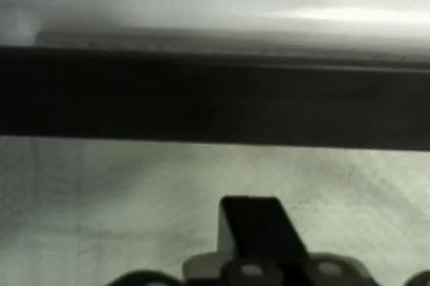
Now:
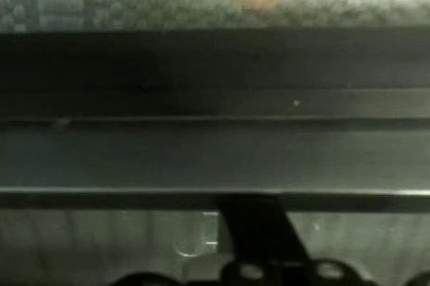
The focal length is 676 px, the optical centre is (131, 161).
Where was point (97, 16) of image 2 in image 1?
out of view
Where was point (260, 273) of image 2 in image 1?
on the gripper
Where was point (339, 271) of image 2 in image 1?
on the gripper
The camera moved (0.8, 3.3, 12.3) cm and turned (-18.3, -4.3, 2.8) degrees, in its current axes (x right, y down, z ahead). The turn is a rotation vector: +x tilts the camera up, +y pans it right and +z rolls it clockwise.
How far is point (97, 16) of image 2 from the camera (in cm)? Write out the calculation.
In image 1: out of view, so can't triangulate
Depth by eye: about 18.1 cm
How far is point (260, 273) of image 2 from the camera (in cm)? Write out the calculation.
In image 1: it moves with the camera, so can't triangulate
Depth by eye: about 12.6 cm
